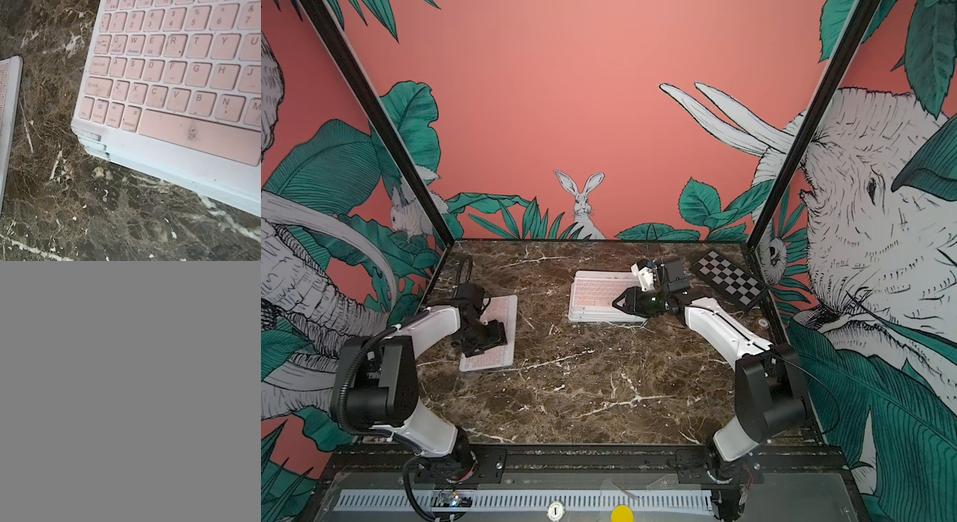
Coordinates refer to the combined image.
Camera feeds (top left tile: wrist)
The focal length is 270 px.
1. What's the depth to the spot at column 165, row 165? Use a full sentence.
The spot at column 165, row 165 appears at a camera distance of 207 mm.
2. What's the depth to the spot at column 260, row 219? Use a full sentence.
The spot at column 260, row 219 appears at a camera distance of 210 mm.
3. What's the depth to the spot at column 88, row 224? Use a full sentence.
The spot at column 88, row 224 appears at a camera distance of 286 mm.
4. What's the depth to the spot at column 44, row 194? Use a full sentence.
The spot at column 44, row 194 appears at a camera distance of 331 mm.
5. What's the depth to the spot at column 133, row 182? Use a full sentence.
The spot at column 133, row 182 appears at a camera distance of 267 mm.
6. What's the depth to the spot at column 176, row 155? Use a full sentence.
The spot at column 176, row 155 appears at a camera distance of 202 mm.
